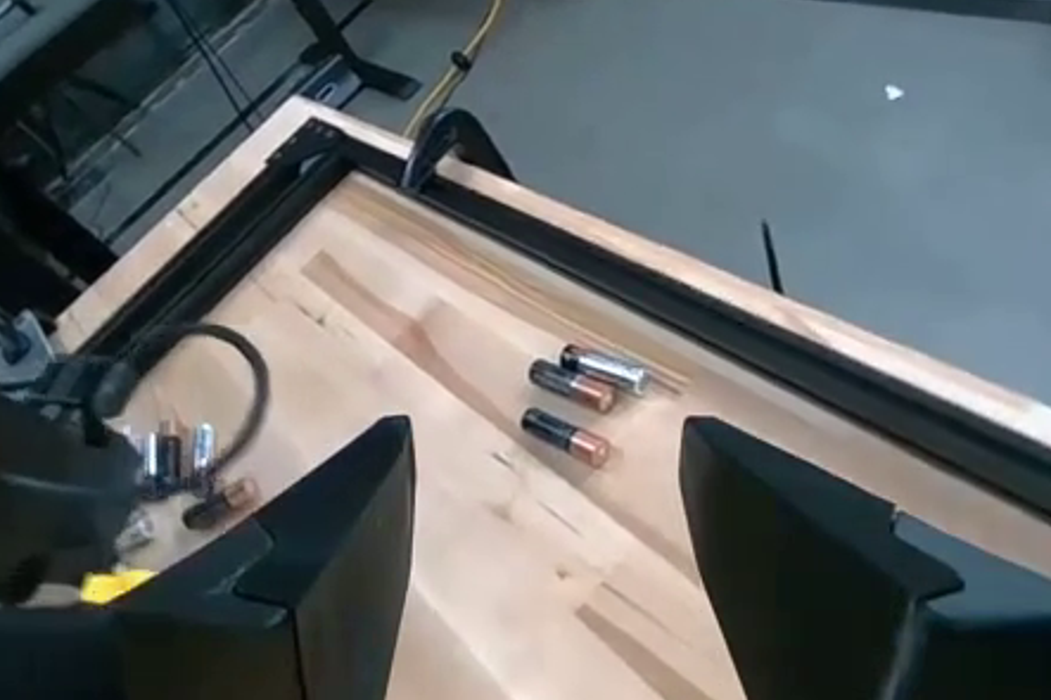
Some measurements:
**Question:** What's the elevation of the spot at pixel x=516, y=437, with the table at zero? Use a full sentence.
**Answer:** The spot at pixel x=516, y=437 is 0 millimetres above the table.

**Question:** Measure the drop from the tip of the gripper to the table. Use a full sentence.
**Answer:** The tool tip's height over the table is 238 millimetres.

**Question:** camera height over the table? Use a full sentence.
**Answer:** The lens's height over the table is 329 millimetres.

